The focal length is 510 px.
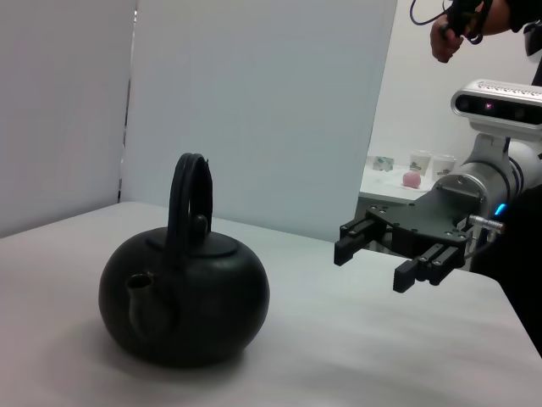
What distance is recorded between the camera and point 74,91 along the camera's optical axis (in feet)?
2.28

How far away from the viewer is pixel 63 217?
0.73 meters

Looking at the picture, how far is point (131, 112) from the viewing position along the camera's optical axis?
84.7 centimetres

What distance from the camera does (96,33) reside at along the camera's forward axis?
0.72 m

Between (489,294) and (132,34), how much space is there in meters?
0.65

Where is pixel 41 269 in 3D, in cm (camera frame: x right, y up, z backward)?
(-23.7, -6.8, -55.3)

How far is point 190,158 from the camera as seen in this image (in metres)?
0.39

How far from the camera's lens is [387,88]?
193.5 centimetres

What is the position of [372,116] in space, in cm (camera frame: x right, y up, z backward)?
(16.0, 13.3, -77.3)

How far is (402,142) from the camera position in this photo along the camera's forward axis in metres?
1.95

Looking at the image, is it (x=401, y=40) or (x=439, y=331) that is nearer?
(x=439, y=331)

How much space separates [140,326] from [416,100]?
1.77 meters

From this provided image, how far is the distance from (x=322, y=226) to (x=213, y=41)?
332 millimetres

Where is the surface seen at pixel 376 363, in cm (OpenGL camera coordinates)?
(9.5, -13.5, -44.4)

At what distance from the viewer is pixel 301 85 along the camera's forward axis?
78.1 cm

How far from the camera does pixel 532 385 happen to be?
445 millimetres

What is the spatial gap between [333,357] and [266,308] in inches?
3.11

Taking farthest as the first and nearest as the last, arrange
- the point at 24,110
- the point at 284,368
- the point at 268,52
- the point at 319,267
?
the point at 268,52 > the point at 319,267 > the point at 24,110 > the point at 284,368

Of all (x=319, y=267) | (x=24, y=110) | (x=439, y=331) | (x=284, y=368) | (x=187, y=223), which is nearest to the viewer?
(x=187, y=223)

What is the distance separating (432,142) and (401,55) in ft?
1.11

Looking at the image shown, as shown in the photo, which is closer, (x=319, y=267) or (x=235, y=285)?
(x=235, y=285)

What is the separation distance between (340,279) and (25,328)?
0.38 meters

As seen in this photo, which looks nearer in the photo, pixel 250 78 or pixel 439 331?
pixel 439 331
